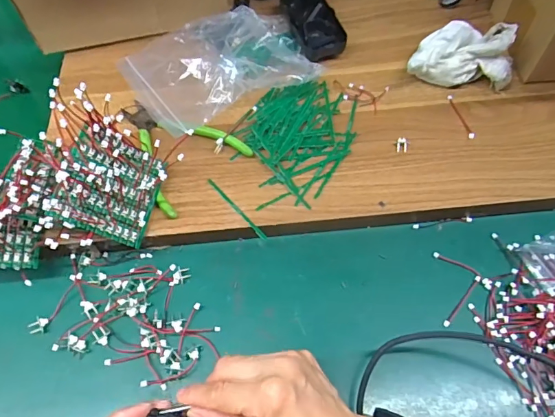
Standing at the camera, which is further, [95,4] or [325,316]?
[95,4]

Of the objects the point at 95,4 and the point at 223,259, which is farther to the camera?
the point at 95,4

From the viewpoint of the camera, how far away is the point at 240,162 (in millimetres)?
433

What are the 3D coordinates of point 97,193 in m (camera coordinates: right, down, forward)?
(-0.154, -0.013, 0.369)

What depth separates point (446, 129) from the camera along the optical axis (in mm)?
445

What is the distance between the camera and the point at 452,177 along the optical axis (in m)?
0.418

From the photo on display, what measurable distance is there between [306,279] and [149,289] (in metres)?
0.145

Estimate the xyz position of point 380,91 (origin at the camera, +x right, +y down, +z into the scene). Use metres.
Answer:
(0.113, -0.127, 0.469)

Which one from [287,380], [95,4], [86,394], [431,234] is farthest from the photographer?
[95,4]

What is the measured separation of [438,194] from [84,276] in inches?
13.48

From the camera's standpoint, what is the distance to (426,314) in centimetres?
38.5

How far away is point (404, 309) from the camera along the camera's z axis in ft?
1.278

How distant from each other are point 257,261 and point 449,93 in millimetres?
276

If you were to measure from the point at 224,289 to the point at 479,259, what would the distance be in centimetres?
24.0

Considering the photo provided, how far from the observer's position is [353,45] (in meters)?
0.507

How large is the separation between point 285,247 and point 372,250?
8.3cm

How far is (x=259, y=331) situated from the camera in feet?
1.249

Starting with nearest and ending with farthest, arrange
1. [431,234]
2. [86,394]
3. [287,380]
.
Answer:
1. [287,380]
2. [86,394]
3. [431,234]

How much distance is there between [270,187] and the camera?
41.8 cm

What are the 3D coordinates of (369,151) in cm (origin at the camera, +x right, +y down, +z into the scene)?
(9.3, -5.7, 43.3)

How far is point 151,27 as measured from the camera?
20.25 inches

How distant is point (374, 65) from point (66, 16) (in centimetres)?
35.4

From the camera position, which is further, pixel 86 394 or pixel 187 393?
pixel 86 394
